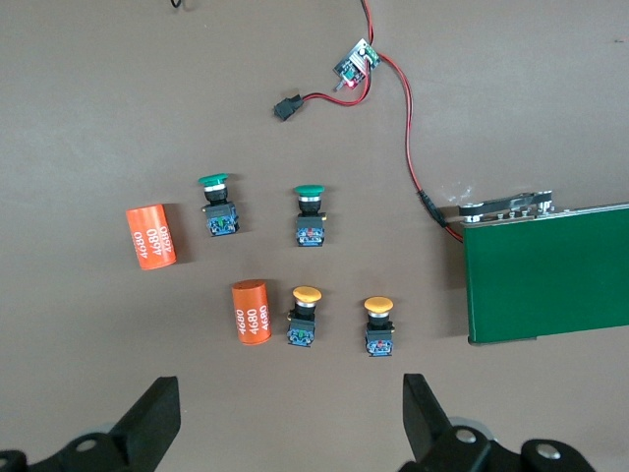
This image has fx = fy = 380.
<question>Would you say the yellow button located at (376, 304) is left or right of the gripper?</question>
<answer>I'd say right.</answer>
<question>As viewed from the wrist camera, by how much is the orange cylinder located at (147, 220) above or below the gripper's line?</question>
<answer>Around 5.9 cm up, I think.</answer>
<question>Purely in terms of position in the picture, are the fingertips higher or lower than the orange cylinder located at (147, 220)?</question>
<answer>In the picture, the fingertips appear lower than the orange cylinder located at (147, 220).</answer>
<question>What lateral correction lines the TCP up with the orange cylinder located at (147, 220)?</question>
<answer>For the orange cylinder located at (147, 220): 20.7 cm to the left.</answer>
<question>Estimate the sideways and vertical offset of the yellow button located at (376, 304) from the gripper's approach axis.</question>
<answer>Aligning the claw with the yellow button located at (376, 304) in the end effector's frame takes 9.0 cm to the right and 5.5 cm down.</answer>
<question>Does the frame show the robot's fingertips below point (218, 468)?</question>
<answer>No.</answer>
